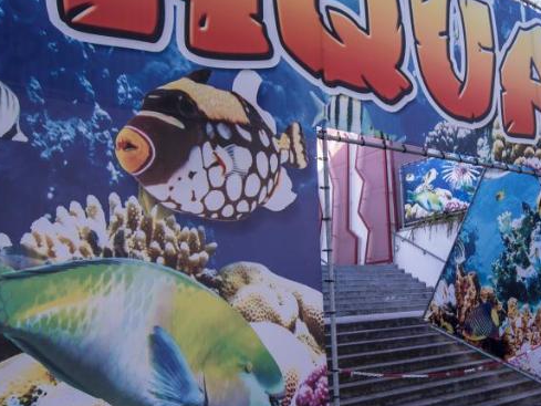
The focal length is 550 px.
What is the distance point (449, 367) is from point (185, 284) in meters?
5.02

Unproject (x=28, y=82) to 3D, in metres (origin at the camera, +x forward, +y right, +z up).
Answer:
(5.05, -1.83, 0.93)

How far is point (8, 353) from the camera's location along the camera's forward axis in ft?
15.2

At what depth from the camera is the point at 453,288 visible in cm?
1002

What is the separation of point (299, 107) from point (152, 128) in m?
1.53

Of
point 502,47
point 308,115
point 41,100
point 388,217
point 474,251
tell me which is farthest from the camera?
point 388,217

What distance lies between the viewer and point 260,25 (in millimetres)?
5928

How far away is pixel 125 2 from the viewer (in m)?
5.44

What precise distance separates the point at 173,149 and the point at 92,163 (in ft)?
2.24

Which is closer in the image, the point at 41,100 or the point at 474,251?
the point at 41,100

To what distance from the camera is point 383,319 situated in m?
10.0

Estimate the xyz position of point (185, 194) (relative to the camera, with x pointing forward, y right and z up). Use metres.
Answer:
(5.35, -0.70, 0.06)

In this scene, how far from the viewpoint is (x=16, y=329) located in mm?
4648

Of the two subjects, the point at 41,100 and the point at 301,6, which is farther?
the point at 301,6

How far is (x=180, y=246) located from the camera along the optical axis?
5.24 m

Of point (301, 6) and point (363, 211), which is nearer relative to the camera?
point (301, 6)

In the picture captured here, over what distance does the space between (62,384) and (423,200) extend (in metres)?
12.4

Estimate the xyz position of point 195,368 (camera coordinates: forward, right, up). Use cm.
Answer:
(510, -61, -151)

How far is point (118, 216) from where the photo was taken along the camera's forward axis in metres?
5.09

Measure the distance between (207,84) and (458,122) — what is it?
345cm

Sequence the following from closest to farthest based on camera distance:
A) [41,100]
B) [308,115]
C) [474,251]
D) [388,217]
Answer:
[41,100]
[308,115]
[474,251]
[388,217]

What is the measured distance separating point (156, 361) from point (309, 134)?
2.72 meters

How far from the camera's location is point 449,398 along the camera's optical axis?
7.63 meters
